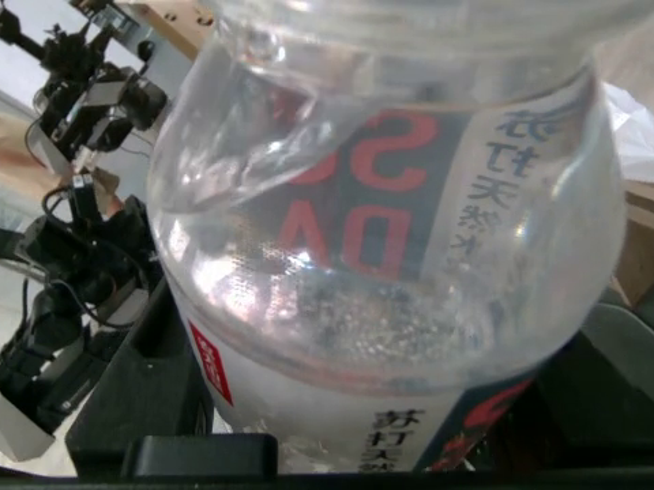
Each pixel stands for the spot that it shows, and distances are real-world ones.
Calculate the distance from the point at (91,293) to the point at (606,313).
1052 millimeters
Estimate the distance from the camera to the point at (36,399).
I'd estimate 454 millimeters.
Determine the distance from the point at (32,365) to the point at (85,285).
Estimated: 100 millimeters.
Kindly provide the distance between the point at (127,286) and the point at (36,399).
My estimate is 154 millimeters.
